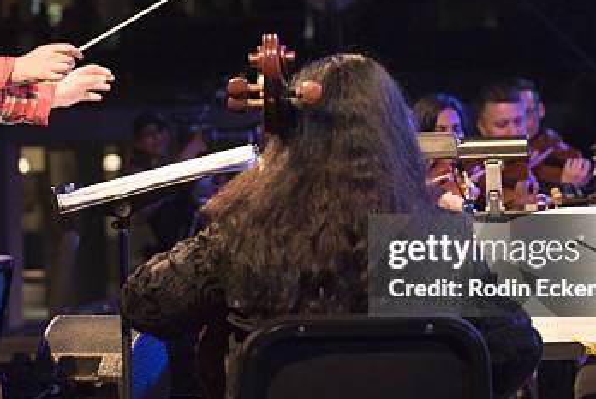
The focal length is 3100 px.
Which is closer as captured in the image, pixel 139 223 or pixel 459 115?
pixel 459 115

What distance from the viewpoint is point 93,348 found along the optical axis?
316 inches

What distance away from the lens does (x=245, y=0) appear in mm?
21697

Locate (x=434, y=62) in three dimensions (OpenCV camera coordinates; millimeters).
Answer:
(937, -943, 21308)

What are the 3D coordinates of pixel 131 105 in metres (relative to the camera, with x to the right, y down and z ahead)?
(-1.14, -0.64, 21.06)

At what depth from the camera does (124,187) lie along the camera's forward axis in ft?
20.1

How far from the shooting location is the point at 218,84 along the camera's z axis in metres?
19.6

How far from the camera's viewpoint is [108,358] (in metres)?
7.92

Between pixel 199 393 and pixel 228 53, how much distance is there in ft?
36.6

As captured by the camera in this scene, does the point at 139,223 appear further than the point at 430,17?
No

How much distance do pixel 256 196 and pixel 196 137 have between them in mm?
9030

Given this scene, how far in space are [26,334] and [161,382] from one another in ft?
35.5

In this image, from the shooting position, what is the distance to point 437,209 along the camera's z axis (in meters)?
5.14

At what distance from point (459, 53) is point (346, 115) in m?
16.0

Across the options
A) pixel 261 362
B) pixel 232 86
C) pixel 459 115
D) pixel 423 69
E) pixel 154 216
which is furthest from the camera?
pixel 423 69

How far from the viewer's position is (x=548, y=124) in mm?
19336

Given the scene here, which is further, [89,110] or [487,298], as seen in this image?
[89,110]

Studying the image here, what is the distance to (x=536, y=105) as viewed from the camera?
12.5 m

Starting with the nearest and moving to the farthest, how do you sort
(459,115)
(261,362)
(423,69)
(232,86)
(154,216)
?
1. (261,362)
2. (232,86)
3. (459,115)
4. (154,216)
5. (423,69)

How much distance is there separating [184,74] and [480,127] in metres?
8.77

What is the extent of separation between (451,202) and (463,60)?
44.5 feet

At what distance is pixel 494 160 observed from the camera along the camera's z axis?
6.24 meters

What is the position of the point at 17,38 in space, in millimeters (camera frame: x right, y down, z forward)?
(-1930, -1109, 21314)
